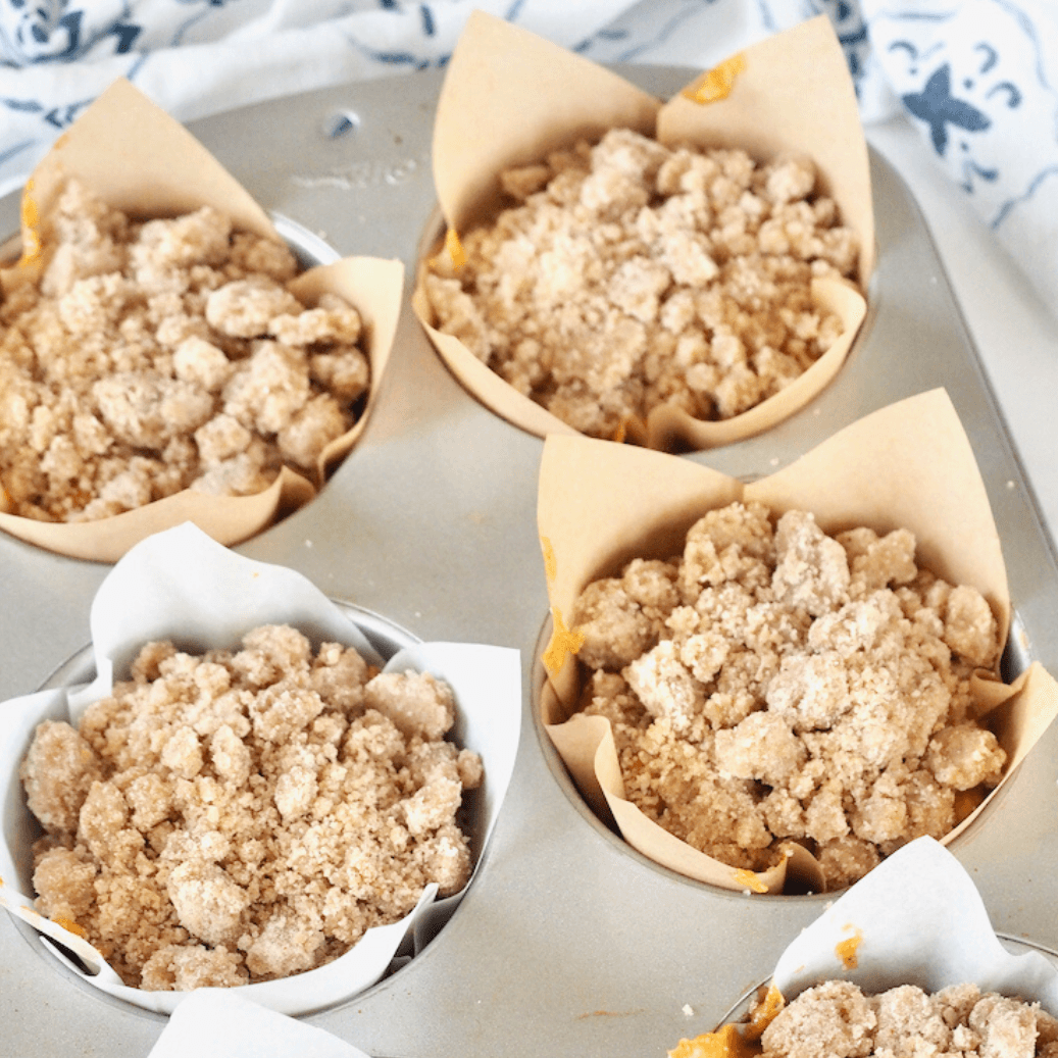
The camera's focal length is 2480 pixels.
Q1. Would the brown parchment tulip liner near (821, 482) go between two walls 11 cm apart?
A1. yes

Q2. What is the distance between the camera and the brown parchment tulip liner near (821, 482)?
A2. 47 cm

